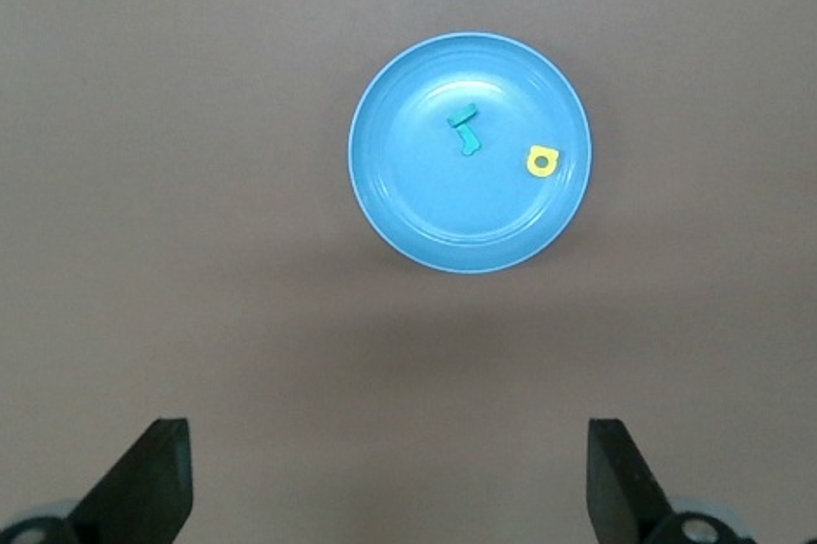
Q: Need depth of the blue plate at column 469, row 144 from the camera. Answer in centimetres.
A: approx. 56.4 centimetres
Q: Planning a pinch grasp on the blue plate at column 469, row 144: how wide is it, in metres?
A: approx. 0.197 metres
